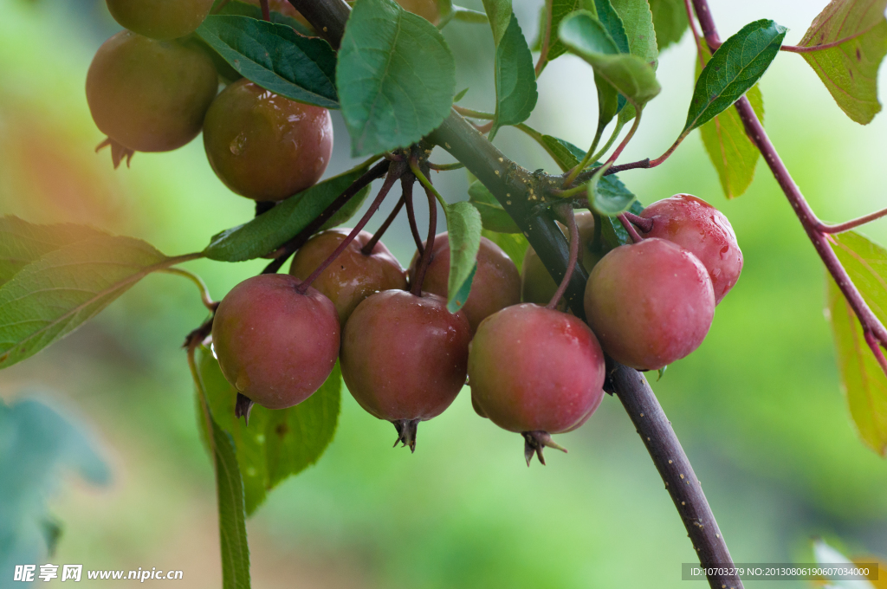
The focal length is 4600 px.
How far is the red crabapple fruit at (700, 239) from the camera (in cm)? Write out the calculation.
Endpoints: (650, 204), (736, 283)
True size ~ 2.2 cm
Size in pixels = sqrt((736 - 650)**2 + (283 - 204)**2) = 117 px
Distance = focal length * true size / size in pixels = 4600 * 2.2 / 117 = 86.5 cm
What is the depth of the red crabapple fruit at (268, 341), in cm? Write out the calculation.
Endpoints: (275, 273), (275, 409)
True size ~ 2.6 cm
Size in pixels = 409 - 273 = 136 px
Distance = focal length * true size / size in pixels = 4600 * 2.6 / 136 = 87.9 cm
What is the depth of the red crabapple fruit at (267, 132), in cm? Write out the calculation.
Endpoints: (203, 139), (333, 139)
True size ~ 2.6 cm
Size in pixels = 333 - 203 = 130 px
Distance = focal length * true size / size in pixels = 4600 * 2.6 / 130 = 92.0 cm
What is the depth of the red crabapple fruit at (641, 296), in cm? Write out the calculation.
Endpoints: (649, 238), (649, 369)
True size ~ 2.5 cm
Size in pixels = 369 - 238 = 131 px
Distance = focal length * true size / size in pixels = 4600 * 2.5 / 131 = 87.8 cm
